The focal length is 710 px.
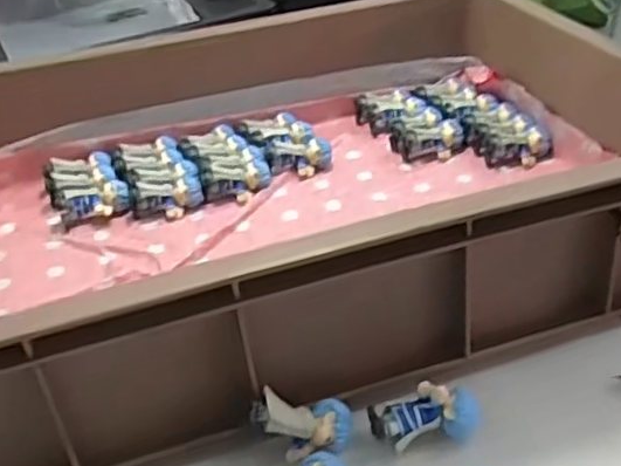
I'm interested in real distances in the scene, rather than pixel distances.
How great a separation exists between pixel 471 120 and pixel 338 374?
1.099 ft

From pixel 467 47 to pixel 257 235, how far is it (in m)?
0.34

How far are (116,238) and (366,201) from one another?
218mm

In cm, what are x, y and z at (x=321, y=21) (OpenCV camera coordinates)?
(1.2, -23.1, 76.9)

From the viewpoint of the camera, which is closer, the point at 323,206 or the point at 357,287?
the point at 357,287

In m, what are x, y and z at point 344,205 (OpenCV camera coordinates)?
(0.030, -0.024, 0.619)

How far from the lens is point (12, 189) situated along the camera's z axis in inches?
26.80

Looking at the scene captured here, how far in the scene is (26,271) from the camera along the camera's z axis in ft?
1.90

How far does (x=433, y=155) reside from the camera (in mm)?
662

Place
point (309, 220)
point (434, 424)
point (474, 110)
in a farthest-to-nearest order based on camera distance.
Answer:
point (474, 110) > point (309, 220) > point (434, 424)

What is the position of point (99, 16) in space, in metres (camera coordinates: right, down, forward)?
(-0.317, -0.327, 1.075)

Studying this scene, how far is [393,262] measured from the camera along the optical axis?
0.41 m

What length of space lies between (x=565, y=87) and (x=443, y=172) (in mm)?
128

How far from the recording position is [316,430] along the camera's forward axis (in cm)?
39.7

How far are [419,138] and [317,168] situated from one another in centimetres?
9.9

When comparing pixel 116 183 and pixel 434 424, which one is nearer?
pixel 434 424

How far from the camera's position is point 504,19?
0.67 metres

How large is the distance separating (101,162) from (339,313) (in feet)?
1.11

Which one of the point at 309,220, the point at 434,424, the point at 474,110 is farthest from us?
the point at 474,110

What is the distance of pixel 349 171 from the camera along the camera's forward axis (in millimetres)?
666

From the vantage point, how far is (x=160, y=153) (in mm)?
672

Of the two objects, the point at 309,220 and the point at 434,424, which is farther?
the point at 309,220

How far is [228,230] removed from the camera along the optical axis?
60.2cm
